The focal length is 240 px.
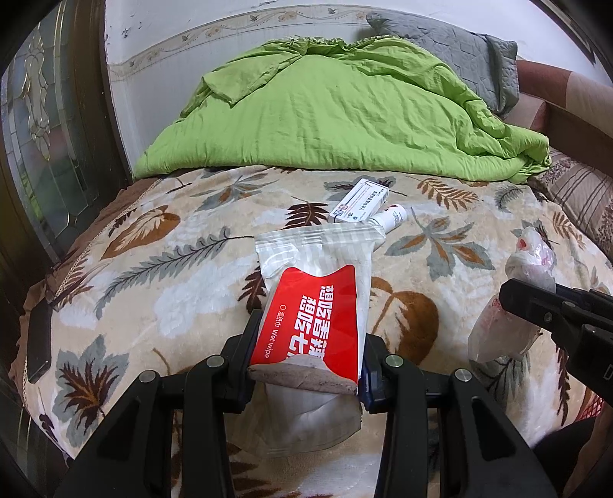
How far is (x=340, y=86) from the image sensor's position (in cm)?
52.1

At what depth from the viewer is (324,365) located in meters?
0.077

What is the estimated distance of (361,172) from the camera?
0.496 metres

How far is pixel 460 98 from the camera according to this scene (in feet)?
1.660

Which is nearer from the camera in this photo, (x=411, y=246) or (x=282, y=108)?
(x=411, y=246)

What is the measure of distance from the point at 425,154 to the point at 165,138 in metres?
0.702

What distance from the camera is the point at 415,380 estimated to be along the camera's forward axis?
65mm

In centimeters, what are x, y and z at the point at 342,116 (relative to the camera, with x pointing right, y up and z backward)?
(9.5, 35.3, -52.0)

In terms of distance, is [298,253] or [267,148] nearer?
[298,253]

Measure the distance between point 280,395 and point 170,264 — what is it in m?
0.272

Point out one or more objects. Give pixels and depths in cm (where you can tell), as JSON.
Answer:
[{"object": "red-and-white wet wipe packet", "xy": [317, 292], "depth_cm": 10.6}, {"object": "leaf-patterned blanket", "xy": [153, 249], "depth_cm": 30.8}, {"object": "dark phone", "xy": [38, 341]}]

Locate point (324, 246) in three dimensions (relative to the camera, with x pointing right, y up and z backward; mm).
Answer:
(10, 5, -122)

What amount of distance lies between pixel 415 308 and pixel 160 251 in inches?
13.52

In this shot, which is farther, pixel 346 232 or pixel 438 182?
pixel 438 182

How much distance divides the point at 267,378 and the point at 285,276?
0.170ft

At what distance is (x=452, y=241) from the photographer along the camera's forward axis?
293mm

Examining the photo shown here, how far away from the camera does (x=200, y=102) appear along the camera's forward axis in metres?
0.586

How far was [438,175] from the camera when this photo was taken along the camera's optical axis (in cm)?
47.8
